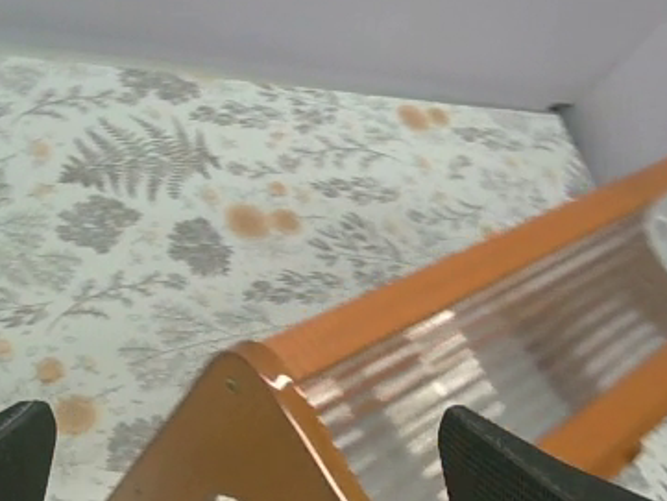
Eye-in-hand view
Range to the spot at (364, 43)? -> 834 millimeters
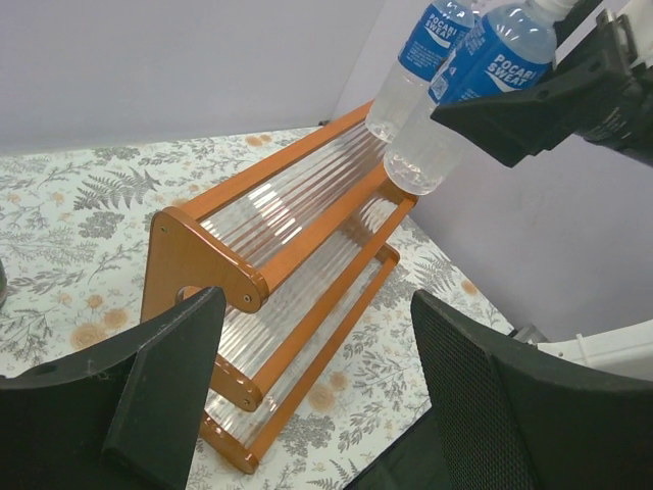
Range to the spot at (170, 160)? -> 790 millimeters
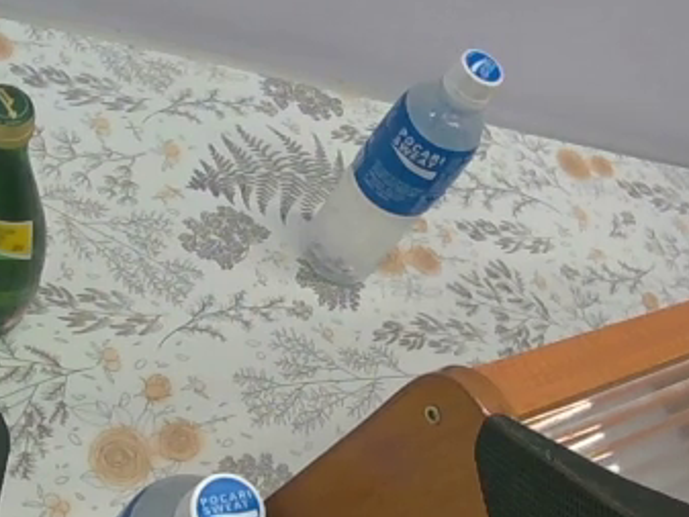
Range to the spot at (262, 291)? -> 604 millimeters
